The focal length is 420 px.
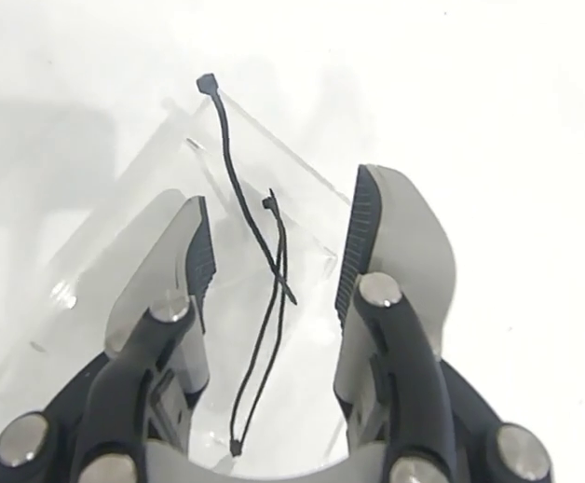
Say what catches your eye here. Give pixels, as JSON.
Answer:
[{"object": "clear plastic holder", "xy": [85, 294]}]

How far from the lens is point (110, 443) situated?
6.5 cm

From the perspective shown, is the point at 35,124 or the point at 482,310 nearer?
the point at 35,124

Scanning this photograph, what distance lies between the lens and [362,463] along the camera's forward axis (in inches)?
2.58

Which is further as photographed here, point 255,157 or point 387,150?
point 387,150

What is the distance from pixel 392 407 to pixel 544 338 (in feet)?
0.717

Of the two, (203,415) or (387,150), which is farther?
(387,150)

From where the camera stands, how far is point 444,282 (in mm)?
90

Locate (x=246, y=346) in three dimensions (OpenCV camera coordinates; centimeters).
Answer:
(-1.9, 4.0, 17.0)

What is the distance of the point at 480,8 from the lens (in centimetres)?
20.3

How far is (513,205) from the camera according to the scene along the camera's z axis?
0.747 feet

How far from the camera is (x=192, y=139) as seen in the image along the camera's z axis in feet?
0.493

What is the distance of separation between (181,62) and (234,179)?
0.048 meters

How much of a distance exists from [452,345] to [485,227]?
62 millimetres

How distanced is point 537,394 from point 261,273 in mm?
183

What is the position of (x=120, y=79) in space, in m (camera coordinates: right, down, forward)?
(-0.061, -0.057, 0.136)

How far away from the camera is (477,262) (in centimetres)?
22.1

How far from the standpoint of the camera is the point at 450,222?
21.0 cm
